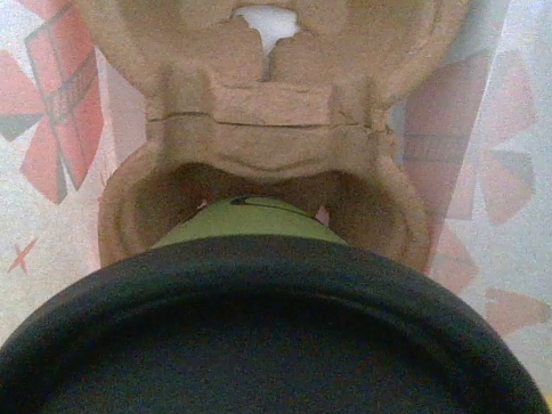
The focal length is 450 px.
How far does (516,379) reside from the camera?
5.7 cm

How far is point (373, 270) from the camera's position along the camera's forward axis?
0.055 m

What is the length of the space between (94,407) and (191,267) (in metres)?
0.018

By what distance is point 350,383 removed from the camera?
46 mm

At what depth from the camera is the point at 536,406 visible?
0.207 ft

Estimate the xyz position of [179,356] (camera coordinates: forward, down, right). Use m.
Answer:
(0.046, 0.016, -0.010)

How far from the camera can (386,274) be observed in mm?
55

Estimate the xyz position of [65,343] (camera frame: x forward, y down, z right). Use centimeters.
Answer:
(5.2, 1.7, -2.6)

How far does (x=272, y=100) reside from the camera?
4.10 inches

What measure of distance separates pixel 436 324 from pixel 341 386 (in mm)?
16

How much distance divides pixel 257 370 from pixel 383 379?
0.047 feet

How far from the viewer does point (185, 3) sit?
125mm

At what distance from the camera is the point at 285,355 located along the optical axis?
0.046 m

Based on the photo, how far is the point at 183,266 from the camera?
5.1 centimetres

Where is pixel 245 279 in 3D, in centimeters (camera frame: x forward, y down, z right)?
(5.0, 0.8, -0.3)
